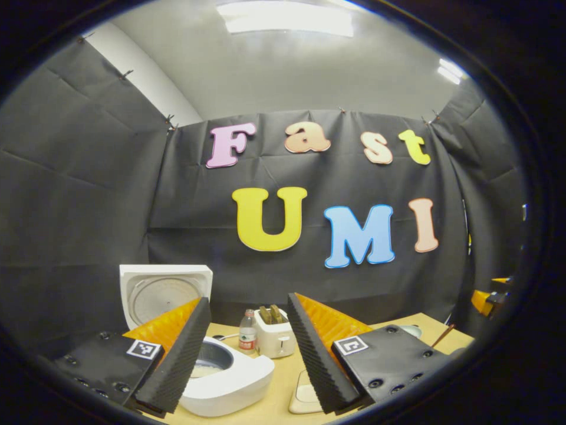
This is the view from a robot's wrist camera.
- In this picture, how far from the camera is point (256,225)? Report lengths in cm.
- Approx. 87 centimetres.
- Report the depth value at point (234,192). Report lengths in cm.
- Approx. 91 centimetres.
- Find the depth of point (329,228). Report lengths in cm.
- Approx. 86 centimetres.
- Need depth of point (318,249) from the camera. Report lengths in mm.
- Approx. 839 millimetres.
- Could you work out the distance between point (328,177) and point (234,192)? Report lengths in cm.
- Approx. 49 centimetres.
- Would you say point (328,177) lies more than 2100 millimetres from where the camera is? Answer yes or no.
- No.
